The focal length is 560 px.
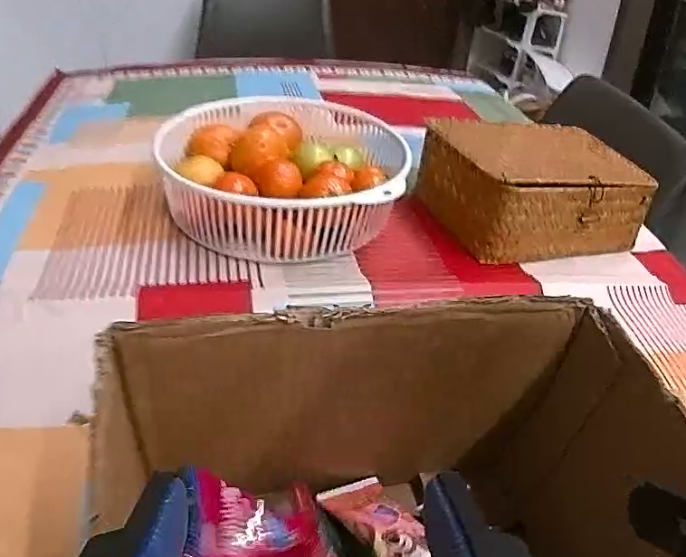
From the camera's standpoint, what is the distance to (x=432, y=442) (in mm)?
301

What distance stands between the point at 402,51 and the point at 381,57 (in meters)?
0.100

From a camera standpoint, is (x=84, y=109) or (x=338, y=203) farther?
(x=84, y=109)

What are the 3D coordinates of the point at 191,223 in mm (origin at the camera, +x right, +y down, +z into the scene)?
(-138, -52, 498)

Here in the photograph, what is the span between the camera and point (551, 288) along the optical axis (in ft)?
1.696

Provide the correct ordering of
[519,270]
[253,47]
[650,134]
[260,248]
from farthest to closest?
[253,47]
[650,134]
[519,270]
[260,248]

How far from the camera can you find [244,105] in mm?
646

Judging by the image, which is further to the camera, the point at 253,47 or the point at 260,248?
the point at 253,47

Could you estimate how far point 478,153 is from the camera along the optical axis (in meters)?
0.535

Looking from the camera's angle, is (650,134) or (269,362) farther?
(650,134)

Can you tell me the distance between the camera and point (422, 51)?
2.390m

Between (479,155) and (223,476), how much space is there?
0.394 metres

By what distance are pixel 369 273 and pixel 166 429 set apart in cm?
29.3

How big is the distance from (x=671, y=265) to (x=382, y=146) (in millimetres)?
383

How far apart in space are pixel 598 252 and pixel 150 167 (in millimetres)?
537

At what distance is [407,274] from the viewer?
1.682 ft

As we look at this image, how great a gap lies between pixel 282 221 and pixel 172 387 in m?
0.258

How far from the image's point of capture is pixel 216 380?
23.1cm

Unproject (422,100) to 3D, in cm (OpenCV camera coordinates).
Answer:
(14.1, -31.6, 94.7)

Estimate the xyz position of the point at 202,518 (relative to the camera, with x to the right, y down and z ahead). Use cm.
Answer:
(-6.5, 11.1, 23.6)

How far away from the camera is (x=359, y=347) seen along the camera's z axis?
0.782ft

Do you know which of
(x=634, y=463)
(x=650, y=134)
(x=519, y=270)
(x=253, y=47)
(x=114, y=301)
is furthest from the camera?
(x=253, y=47)

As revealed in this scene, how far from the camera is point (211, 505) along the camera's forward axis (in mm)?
240
